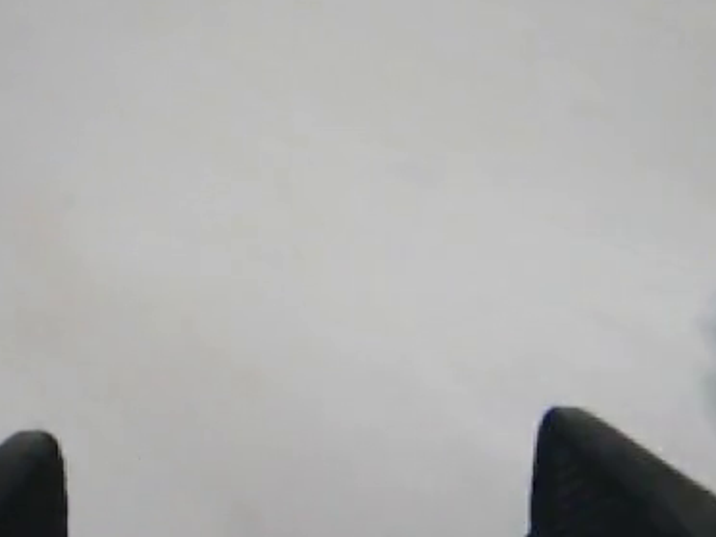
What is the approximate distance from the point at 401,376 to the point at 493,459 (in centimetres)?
2.9

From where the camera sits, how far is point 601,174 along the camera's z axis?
0.221 meters

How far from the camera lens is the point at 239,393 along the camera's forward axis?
0.242 meters

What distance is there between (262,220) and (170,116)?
0.183 feet

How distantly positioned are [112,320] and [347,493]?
0.093 metres

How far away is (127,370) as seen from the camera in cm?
26.1

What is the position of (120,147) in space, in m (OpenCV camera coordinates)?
(-0.075, -0.038, 0.294)

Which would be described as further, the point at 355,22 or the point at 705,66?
the point at 355,22

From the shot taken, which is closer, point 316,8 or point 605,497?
point 605,497

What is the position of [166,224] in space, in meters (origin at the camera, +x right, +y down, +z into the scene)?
(-0.056, -0.013, 0.274)

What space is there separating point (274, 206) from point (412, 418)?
7.4cm

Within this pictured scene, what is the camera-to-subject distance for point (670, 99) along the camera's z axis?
0.724 ft

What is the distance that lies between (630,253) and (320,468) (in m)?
0.085

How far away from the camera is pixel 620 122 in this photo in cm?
22.3

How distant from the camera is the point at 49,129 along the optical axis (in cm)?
31.3

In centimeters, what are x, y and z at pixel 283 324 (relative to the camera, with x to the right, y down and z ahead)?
(-1.9, 1.4, 24.3)

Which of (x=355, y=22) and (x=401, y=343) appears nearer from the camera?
(x=401, y=343)

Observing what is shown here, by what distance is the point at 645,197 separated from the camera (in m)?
0.214

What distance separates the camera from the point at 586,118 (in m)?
0.228

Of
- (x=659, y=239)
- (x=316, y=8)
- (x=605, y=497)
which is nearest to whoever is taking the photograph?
(x=605, y=497)

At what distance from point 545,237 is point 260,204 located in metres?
0.080

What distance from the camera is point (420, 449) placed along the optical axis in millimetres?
215

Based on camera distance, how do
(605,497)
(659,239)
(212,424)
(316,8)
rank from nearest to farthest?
1. (605,497)
2. (659,239)
3. (212,424)
4. (316,8)
